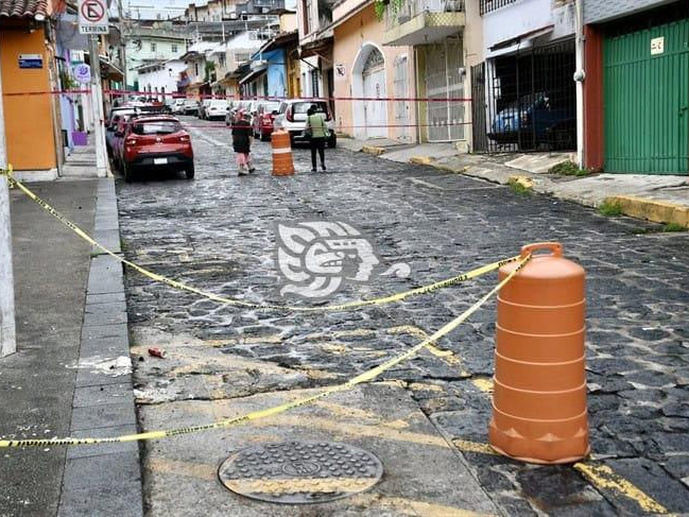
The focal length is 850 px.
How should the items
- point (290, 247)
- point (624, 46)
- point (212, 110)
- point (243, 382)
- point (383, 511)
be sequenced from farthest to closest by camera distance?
point (212, 110) → point (624, 46) → point (290, 247) → point (243, 382) → point (383, 511)

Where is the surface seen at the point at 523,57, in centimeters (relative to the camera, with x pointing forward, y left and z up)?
(2029, -428, 478)

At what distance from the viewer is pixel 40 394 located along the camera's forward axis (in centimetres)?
512

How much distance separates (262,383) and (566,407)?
84.5 inches

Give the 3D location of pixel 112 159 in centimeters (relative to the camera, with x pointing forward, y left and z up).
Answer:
(2637, 721, 306)

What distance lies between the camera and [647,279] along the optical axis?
7856 millimetres

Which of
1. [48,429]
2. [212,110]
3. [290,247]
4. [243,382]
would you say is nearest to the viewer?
[48,429]

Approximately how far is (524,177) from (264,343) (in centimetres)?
1075

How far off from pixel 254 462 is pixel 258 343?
2252 millimetres

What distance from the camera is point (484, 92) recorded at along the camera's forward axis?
2218cm

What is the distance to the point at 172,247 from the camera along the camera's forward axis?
1063cm

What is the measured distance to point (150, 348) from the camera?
20.3 ft

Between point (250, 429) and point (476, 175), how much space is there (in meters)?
14.2

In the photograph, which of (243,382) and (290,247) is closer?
(243,382)

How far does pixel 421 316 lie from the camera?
6920 millimetres

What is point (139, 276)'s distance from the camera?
891 centimetres

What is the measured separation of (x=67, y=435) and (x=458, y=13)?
21.2 metres

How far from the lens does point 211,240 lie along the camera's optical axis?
36.4 feet

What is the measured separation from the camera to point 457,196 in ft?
49.0

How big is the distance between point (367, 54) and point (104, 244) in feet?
82.4

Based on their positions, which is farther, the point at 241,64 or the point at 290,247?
the point at 241,64

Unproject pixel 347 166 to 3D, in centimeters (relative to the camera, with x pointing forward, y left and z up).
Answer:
(2245, -8, 244)
